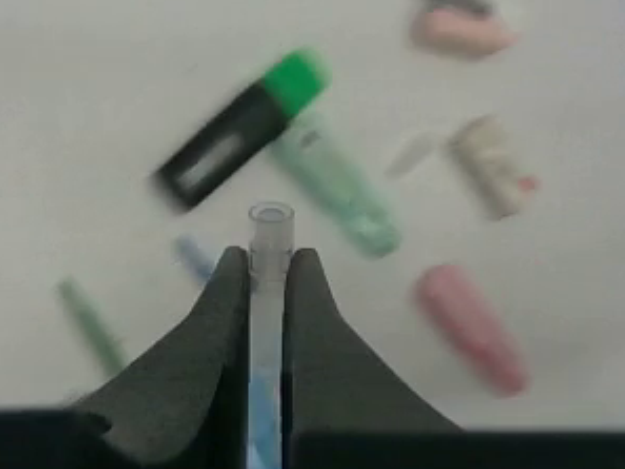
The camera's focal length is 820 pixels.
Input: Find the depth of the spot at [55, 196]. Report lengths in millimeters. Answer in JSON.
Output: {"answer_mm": 362}
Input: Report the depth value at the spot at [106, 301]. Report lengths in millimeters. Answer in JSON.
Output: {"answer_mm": 364}
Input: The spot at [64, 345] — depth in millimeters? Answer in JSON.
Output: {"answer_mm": 351}
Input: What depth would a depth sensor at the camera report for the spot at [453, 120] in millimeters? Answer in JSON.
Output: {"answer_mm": 506}
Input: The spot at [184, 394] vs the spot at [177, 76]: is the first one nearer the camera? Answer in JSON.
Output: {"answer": true}
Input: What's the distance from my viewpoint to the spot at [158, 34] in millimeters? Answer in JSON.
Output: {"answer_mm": 406}
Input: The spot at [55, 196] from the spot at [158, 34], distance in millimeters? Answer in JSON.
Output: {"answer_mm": 101}
